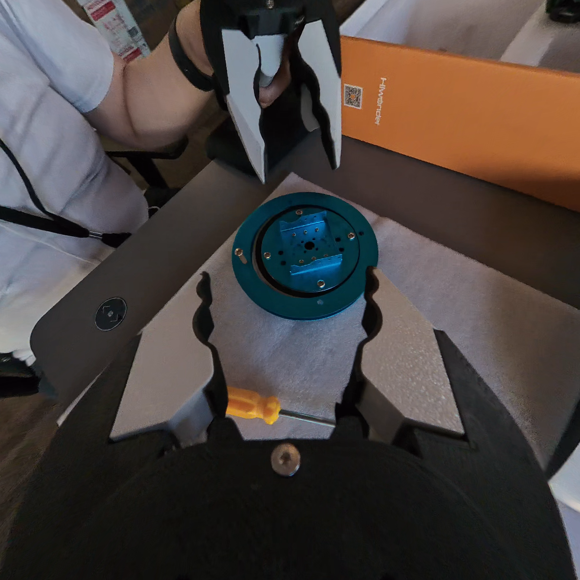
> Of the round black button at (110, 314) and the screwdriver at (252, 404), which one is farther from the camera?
The round black button is further away.
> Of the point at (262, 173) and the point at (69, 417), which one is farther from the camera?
The point at (262, 173) is further away.
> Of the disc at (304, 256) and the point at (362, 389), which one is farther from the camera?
The disc at (304, 256) is further away.
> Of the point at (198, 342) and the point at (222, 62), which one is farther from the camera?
The point at (222, 62) is further away.
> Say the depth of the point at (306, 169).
That's 26.9cm.
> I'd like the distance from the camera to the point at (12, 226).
25.7cm.
